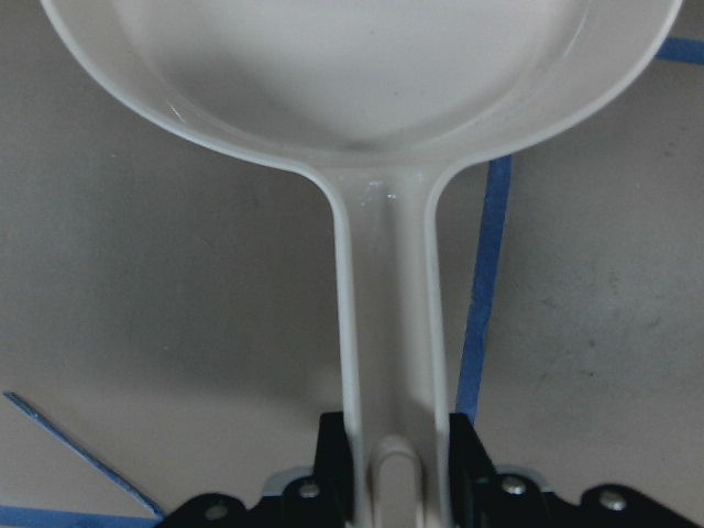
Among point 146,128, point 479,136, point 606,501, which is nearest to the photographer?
point 606,501

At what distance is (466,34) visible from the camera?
20.8 cm

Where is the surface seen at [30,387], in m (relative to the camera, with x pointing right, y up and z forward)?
(-0.144, -0.054, 0.226)

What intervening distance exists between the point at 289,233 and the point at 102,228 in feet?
0.26

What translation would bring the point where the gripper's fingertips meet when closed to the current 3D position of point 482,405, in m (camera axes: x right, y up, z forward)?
(0.046, -0.007, 0.074)

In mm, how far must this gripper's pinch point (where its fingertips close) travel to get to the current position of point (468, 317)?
87

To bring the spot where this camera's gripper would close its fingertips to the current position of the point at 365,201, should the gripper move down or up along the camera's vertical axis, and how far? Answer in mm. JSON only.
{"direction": "up", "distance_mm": 76}

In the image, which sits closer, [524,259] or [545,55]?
[545,55]

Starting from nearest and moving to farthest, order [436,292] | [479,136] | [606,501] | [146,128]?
[606,501]
[436,292]
[479,136]
[146,128]

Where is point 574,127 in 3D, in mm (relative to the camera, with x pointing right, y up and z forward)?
(96, 61, 223)

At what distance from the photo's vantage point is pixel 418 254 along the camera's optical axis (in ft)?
0.48

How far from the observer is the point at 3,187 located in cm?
21.6

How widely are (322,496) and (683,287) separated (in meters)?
0.20

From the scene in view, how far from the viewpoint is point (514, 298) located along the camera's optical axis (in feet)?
0.75

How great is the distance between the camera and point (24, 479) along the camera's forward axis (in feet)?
0.76

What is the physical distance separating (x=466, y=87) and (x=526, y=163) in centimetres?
4.3

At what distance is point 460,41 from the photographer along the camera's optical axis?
0.683ft

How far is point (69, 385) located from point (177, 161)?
0.364 ft

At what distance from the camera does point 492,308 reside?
0.23 meters

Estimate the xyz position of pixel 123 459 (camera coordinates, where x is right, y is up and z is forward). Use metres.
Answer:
(-0.105, -0.088, 0.231)

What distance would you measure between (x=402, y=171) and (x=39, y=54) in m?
0.17

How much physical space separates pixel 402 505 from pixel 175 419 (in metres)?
0.13

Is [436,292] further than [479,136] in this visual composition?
No

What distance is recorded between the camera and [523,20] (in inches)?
8.04

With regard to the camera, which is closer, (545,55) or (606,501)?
(606,501)

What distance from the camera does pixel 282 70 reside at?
205mm

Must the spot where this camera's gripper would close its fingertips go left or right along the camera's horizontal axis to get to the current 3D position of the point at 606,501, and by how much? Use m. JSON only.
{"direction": "right", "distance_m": 0.039}
